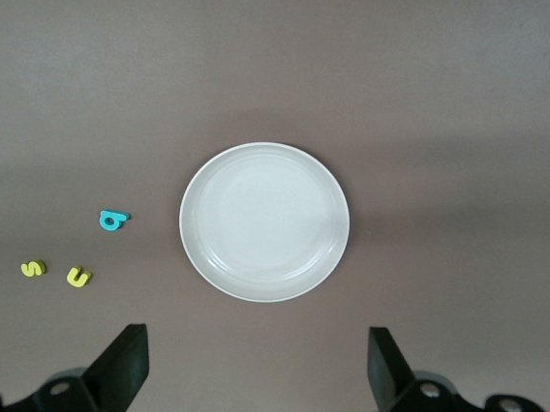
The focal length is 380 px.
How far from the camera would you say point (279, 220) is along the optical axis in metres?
0.461

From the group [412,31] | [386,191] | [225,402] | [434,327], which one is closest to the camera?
[412,31]

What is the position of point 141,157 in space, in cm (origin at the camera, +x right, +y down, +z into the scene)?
(-15.7, -5.8, 44.6)

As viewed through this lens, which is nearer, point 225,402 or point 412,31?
point 412,31

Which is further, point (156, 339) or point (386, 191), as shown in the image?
point (156, 339)

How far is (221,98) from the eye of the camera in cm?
42.4

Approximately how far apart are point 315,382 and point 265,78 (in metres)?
0.415

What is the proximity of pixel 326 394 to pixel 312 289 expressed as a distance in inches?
6.67

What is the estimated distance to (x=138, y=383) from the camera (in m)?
0.144

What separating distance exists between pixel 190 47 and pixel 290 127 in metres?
0.141

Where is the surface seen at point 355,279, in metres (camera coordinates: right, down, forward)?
(0.105, 0.096, 0.484)

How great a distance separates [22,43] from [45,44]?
0.079ft

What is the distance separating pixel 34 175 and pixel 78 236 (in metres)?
0.089

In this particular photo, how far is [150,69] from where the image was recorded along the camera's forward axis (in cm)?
41.7

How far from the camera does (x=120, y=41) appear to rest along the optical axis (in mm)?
410

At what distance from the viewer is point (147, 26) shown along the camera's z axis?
405mm

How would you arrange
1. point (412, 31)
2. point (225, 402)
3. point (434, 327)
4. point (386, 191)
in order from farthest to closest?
point (225, 402), point (434, 327), point (386, 191), point (412, 31)

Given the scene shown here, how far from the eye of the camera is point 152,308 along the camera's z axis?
50.5cm

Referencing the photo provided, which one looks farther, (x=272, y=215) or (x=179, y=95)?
(x=272, y=215)

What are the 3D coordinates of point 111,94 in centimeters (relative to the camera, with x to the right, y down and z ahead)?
(-18.5, -12.7, 42.7)

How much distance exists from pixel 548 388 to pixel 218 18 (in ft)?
2.151

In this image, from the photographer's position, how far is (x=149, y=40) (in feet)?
1.341

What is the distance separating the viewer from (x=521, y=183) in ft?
1.448
